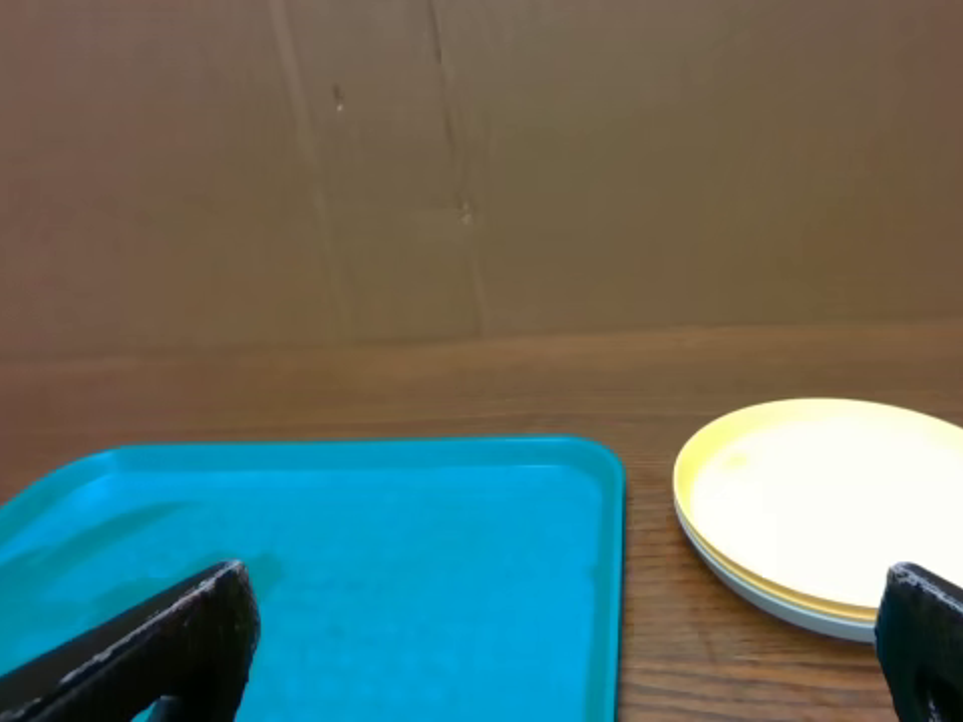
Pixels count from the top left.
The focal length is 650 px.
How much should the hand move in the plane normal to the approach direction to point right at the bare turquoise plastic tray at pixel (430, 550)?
The gripper should go 7.9 centimeters to the left and 18.5 centimeters down.
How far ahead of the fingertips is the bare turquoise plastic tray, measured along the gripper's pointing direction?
Around 22.3 centimeters forward.
